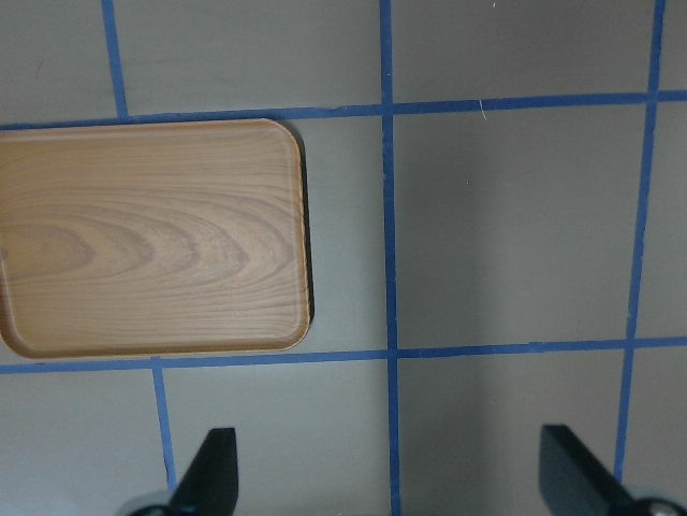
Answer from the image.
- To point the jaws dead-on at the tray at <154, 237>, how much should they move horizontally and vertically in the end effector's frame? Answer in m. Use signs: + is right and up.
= [-0.197, 0.045]
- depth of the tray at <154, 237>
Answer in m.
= 0.476
